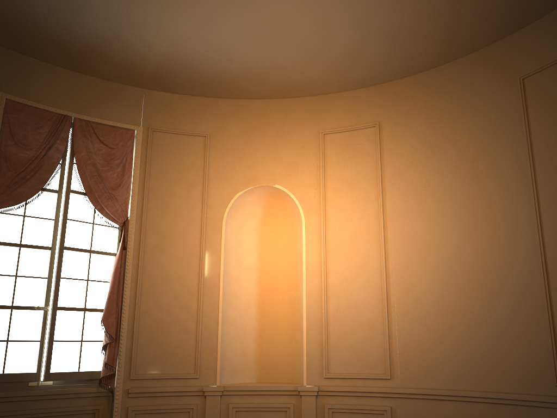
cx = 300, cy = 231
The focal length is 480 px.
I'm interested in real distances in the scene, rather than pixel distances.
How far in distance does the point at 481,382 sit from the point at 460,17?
3.38 m

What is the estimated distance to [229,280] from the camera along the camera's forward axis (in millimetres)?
5617

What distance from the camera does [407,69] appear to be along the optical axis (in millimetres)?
5342

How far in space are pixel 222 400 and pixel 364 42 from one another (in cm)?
399

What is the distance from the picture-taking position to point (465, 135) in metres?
4.92

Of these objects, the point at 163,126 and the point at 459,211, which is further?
the point at 163,126

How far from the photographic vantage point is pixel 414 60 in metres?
5.16

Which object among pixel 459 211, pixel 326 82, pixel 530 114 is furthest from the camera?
pixel 326 82

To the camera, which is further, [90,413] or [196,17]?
[90,413]

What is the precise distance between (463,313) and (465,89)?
2.30 metres

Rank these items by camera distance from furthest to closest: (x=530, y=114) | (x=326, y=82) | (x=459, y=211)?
(x=326, y=82), (x=459, y=211), (x=530, y=114)

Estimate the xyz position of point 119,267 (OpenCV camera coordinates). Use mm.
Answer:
(-1912, 381, 5084)

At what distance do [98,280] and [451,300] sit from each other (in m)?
3.70

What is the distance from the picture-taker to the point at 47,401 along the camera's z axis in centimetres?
476

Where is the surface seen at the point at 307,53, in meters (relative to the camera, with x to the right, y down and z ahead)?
(0.07, -1.85, 5.04)

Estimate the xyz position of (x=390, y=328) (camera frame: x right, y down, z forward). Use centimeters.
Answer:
(93, 100, 498)

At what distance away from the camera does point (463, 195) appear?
15.8ft

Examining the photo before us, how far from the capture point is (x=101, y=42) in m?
4.83

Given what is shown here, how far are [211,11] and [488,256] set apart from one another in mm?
3419

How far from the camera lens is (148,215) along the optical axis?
539cm

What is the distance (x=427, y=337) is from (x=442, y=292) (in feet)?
1.55

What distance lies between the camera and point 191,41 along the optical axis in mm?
4823

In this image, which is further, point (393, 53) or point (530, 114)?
point (393, 53)
